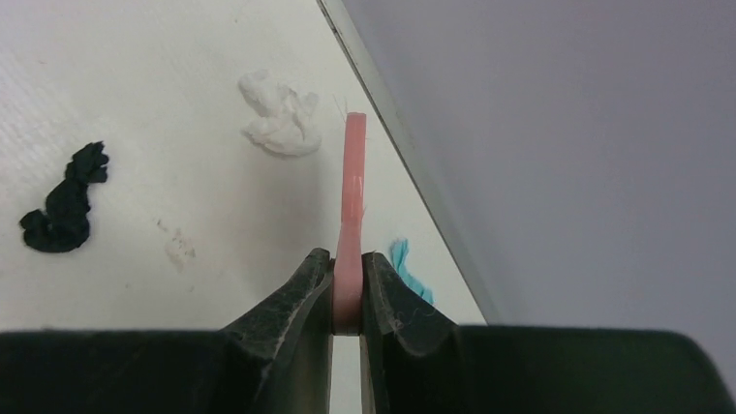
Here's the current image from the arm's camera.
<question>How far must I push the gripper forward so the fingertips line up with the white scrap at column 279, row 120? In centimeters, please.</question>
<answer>17.8 cm</answer>
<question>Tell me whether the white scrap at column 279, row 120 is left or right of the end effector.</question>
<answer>Left</answer>
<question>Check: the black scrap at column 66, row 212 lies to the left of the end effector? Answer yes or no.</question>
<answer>Yes</answer>
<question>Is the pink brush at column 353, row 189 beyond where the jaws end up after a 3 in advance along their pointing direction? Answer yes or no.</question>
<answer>No</answer>
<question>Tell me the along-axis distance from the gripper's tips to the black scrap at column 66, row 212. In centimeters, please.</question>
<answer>7.1 cm</answer>
